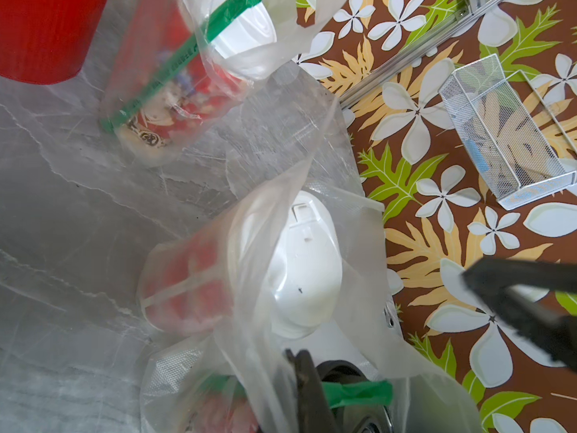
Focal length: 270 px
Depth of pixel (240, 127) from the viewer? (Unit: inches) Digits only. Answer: 17
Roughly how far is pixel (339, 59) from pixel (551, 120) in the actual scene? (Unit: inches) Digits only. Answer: 19
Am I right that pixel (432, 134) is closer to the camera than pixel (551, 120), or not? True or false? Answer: false
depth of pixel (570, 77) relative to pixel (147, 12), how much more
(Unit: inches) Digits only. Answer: 13
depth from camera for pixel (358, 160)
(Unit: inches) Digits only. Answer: 33
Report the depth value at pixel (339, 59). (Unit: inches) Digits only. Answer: 29
